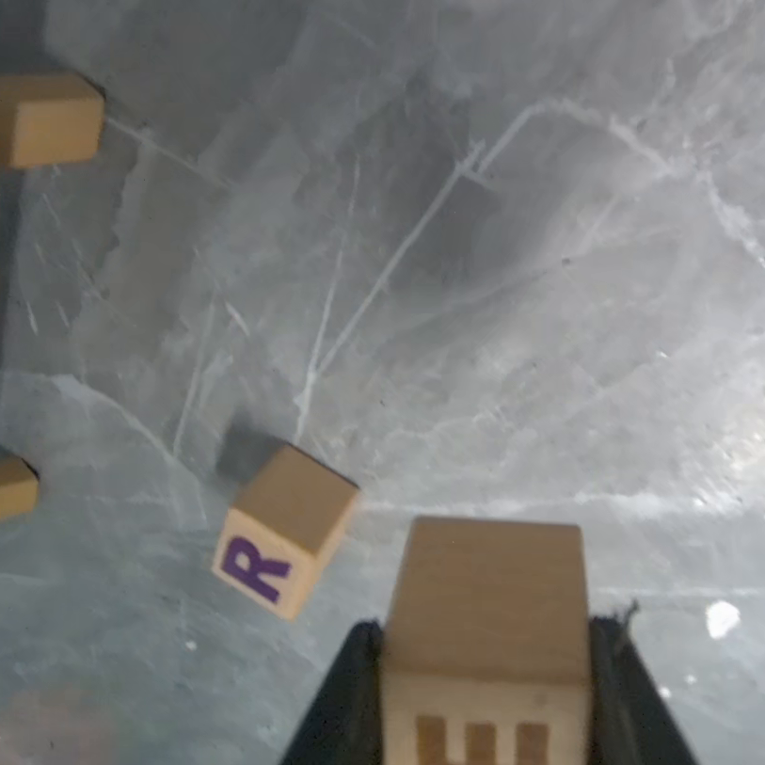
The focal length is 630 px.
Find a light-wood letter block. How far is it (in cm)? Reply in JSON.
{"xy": [487, 645], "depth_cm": 8.1}
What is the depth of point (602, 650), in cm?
8.3
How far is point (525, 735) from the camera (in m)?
0.08
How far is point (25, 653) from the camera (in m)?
0.31
